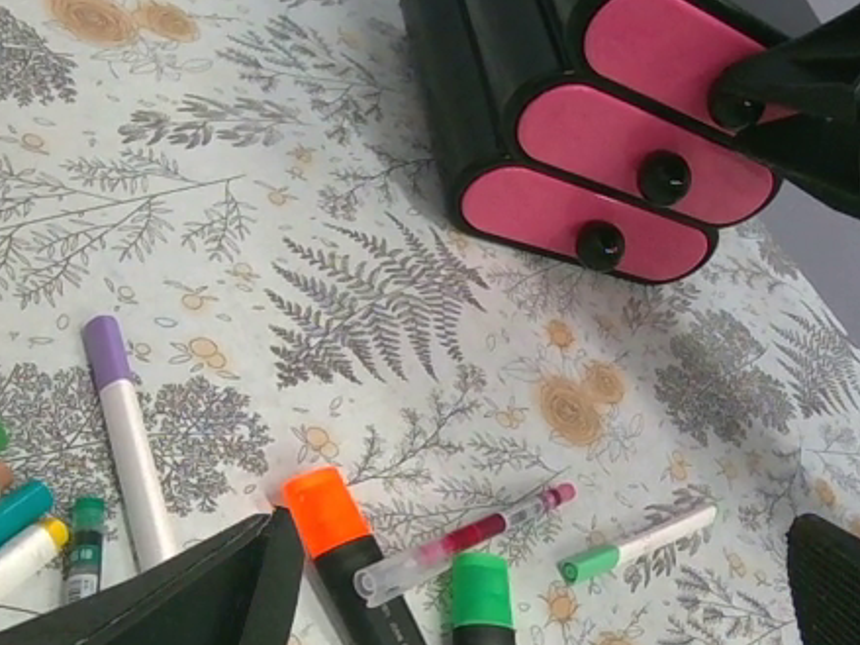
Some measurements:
Input: Is the straight-line separation between the orange-capped black highlighter @ x=388, y=642 and the gripper's fingertips more than 300mm? Answer yes or no.
Output: No.
Input: In the photo, do the fingertips sit to the right or to the left of the green-capped black highlighter @ x=486, y=638?
Output: Right.
